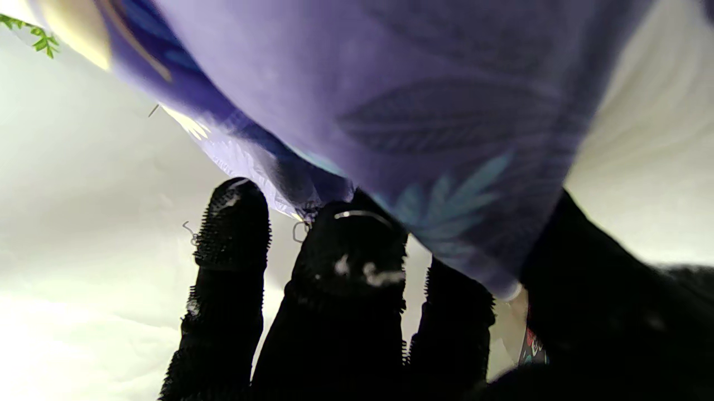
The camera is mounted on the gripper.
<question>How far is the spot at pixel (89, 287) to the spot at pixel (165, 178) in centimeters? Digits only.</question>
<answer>20.9</answer>
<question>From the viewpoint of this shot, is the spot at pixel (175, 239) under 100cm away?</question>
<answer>yes</answer>
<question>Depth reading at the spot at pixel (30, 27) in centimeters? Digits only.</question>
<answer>40.7</answer>
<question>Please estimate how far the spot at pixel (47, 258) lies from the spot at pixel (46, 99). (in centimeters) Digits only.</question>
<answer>23.8</answer>
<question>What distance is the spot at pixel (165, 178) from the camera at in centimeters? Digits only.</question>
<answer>52.7</answer>
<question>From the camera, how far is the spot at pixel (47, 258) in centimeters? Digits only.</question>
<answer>45.7</answer>
